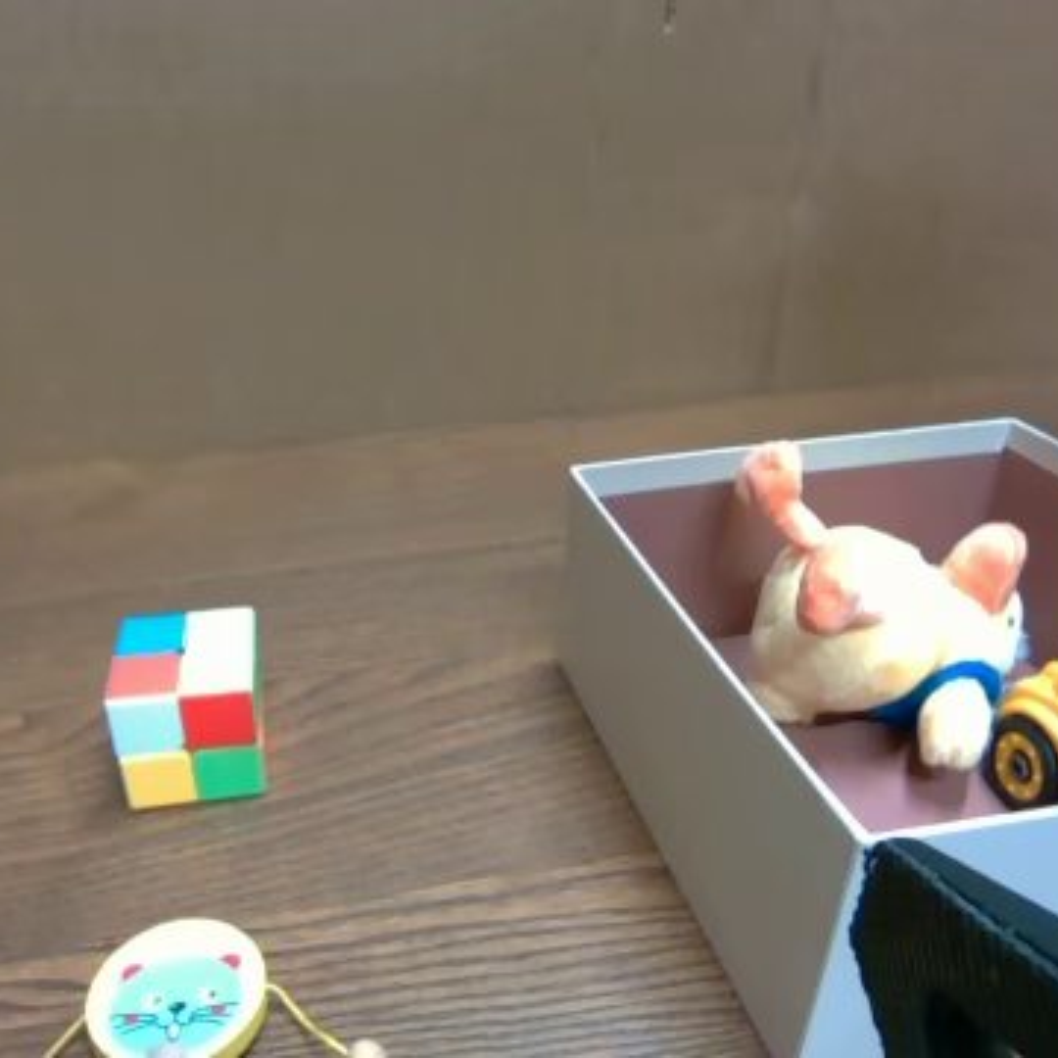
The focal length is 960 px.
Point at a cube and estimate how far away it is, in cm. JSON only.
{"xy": [180, 695], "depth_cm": 31.5}
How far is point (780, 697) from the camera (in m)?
0.370
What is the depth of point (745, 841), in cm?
25.1
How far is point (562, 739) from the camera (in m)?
0.364
